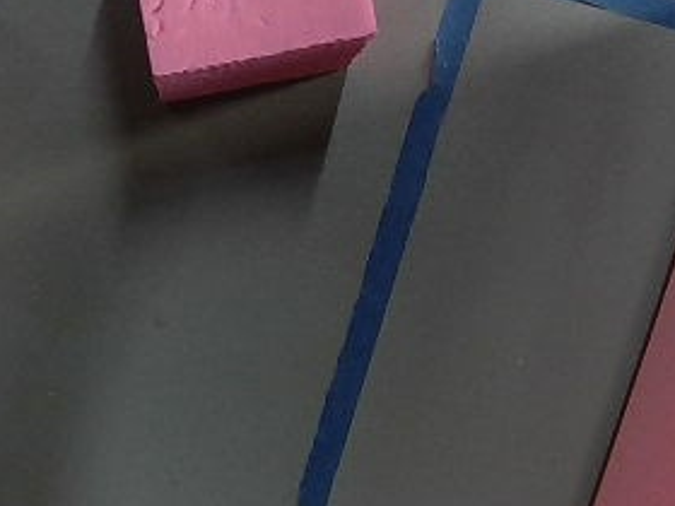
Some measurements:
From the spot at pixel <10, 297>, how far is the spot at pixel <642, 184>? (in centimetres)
About 20.0 centimetres apart.

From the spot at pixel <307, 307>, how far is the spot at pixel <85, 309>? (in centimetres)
About 7.0 centimetres apart.

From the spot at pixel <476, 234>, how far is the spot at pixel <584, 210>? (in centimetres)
About 3.4 centimetres apart.

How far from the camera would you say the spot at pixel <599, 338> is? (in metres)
Close to 0.362 metres.

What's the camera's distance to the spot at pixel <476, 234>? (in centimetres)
Somewhere near 35.7 centimetres.

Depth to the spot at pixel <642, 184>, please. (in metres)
Maybe 0.362 metres.

